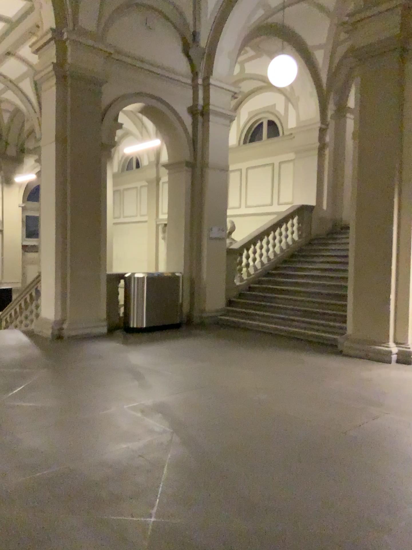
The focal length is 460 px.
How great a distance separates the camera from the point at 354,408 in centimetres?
410

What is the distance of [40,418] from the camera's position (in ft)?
12.2

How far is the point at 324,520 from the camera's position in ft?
7.87

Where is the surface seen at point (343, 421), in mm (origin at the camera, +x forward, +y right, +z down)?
(3789, 1143, 1257)

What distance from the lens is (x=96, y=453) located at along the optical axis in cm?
311

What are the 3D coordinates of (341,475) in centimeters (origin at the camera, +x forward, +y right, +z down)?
(288, 85, 129)

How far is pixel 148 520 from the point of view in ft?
7.75

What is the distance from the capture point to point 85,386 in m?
4.57

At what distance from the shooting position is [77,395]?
14.1 feet

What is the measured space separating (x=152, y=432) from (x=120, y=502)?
981mm

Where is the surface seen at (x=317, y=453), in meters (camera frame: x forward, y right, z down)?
(3.18, 0.78, 1.28)

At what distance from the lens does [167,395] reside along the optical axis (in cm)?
437

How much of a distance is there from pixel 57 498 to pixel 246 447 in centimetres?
133

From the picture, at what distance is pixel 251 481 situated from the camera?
2760 millimetres
